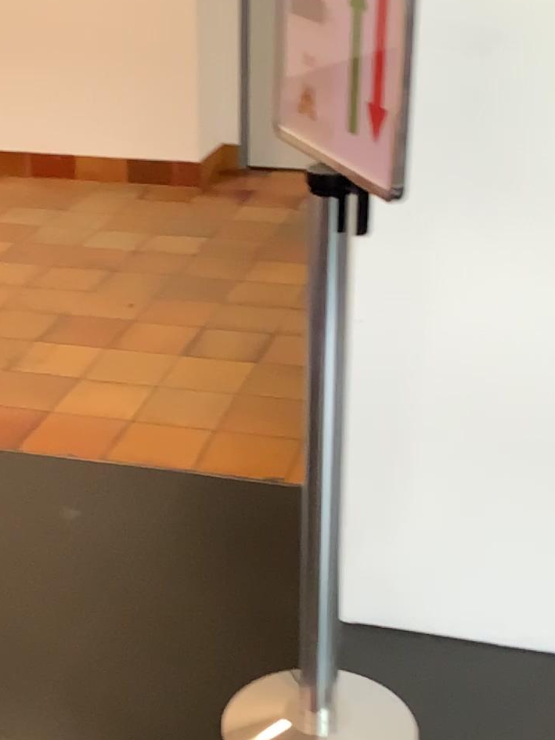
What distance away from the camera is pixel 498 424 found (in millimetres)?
2327

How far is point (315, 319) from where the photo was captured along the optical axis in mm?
1896

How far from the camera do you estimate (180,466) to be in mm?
3197

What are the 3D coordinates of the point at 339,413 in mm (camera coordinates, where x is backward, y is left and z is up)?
(-1977, -98, -69)

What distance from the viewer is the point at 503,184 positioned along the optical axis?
2.16m

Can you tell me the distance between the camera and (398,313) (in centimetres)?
228

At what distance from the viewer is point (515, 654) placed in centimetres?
248

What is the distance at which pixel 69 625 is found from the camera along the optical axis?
254 centimetres

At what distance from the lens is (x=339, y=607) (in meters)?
2.40

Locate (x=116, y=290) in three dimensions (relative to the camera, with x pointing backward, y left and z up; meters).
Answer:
(-4.41, 0.57, 0.28)

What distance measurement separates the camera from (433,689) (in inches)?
92.7
